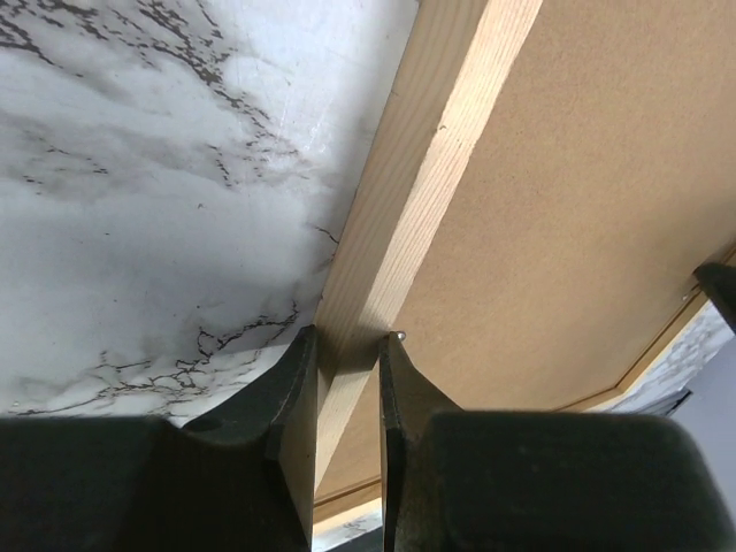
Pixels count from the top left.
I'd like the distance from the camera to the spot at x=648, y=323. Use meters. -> Approximately 0.330 m.
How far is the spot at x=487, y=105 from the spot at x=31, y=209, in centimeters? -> Approximately 10.2 cm.
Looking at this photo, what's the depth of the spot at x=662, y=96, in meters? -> Approximately 0.167 m.
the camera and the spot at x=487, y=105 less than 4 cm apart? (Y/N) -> N.
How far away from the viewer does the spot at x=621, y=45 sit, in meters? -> Approximately 0.139 m.
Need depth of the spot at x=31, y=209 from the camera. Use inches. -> Approximately 3.5 in.
